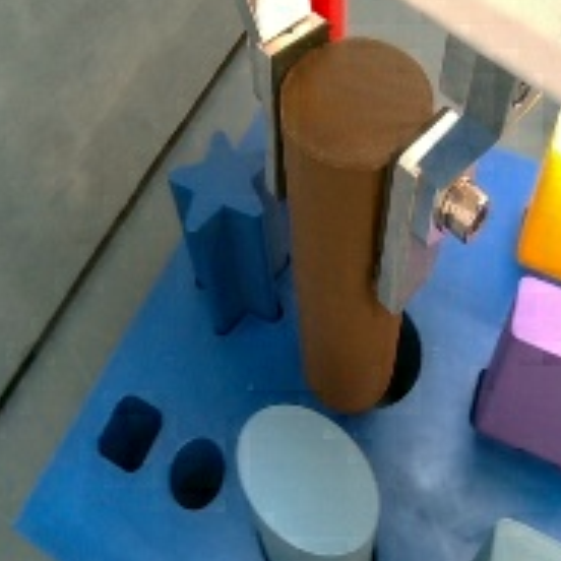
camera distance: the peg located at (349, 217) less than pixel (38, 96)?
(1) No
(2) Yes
2

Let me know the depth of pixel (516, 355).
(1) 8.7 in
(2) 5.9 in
2

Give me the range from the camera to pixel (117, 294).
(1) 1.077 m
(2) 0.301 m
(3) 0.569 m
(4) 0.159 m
2

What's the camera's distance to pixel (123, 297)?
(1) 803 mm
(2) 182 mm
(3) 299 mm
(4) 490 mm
3

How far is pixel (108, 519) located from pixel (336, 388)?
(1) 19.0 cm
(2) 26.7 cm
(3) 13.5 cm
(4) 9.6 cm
4

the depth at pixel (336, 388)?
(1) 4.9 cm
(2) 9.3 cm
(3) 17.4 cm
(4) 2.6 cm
3

